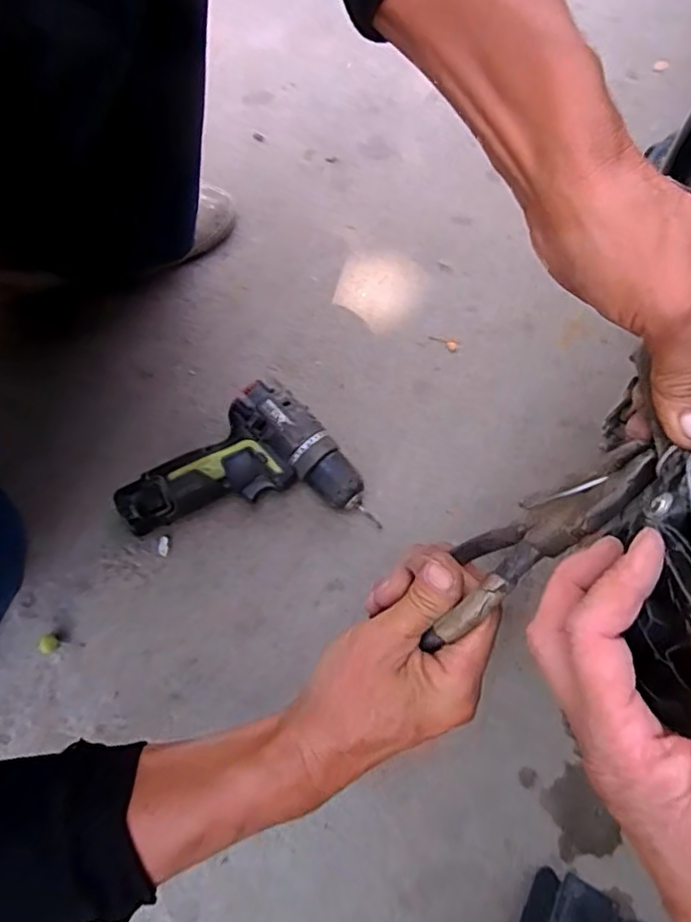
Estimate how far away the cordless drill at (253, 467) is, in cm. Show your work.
Edges: (136, 536), (302, 403)
Actual span ≈ 19.3 cm
Span in the image = √((302 − 136)² + (536 − 403)²) = 213 px
Focal length ≈ 590 px
Distance from the camera = focal length × actual span / span in the image = 590 × 19.3 / 213 = 53.5 cm
